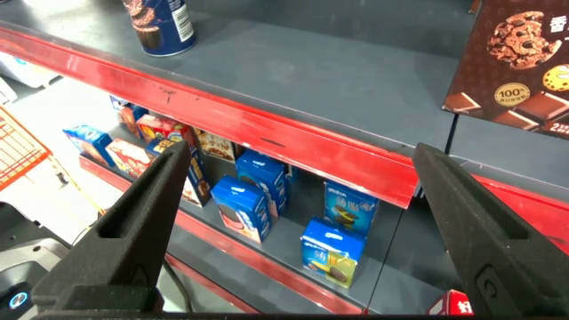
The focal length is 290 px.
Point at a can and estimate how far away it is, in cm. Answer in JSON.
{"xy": [158, 16], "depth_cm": 31.6}
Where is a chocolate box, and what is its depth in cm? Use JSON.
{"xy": [508, 90], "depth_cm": 20.6}
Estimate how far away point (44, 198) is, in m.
1.58
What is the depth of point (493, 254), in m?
0.08
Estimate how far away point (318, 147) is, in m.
0.26
